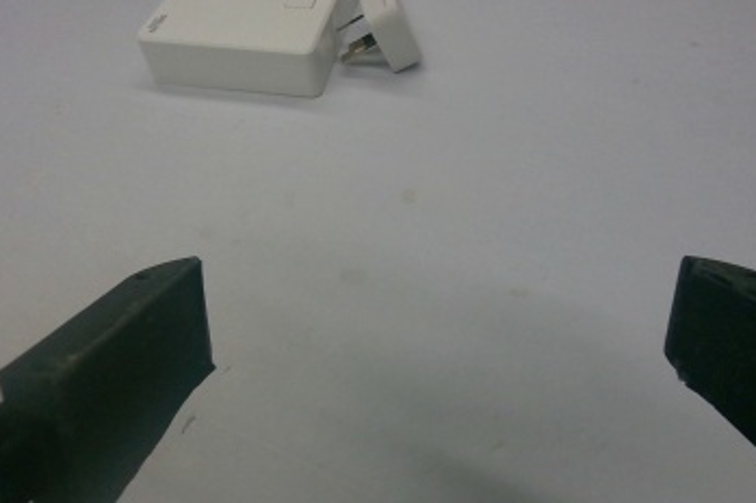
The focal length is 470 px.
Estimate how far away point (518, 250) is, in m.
0.175
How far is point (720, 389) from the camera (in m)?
0.080
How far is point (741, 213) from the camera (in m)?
0.183
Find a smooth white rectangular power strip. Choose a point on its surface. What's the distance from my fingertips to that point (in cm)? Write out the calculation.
Where the fingertips would meet: at (428, 269), depth ≈ 11.2 cm
Smooth white rectangular power strip: at (235, 35), depth ≈ 21.6 cm
Forward = object depth − fingertip depth = 21.6 − 11.2 = 10.4 cm
Right of the fingertips ≈ -8.1 cm
Down from the fingertips ≈ -10.1 cm
Distance = √(forward² + right² + down²) = √(10.4² + (-8.1)² + (-10.1)²) = 16.6 cm
